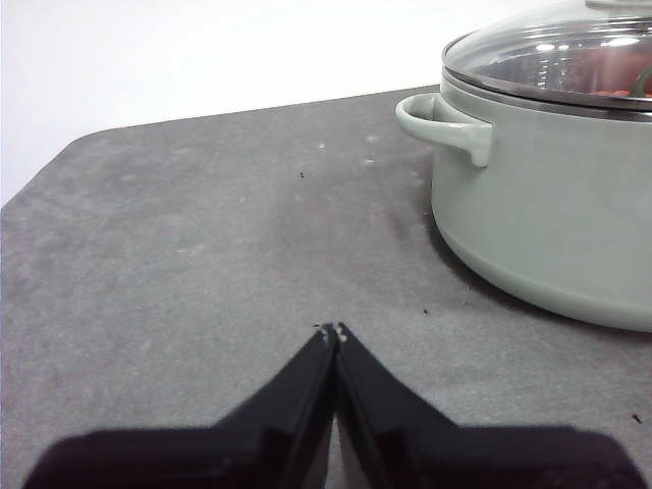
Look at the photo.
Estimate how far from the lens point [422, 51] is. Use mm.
Roughly 747 mm.
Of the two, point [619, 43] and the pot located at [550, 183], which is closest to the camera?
Closer: the pot located at [550, 183]
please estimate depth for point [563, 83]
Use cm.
It's about 36.8 cm away.
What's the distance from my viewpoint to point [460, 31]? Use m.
It's about 0.737 m away.
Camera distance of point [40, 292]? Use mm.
375 mm, roughly.
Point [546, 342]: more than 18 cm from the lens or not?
Yes
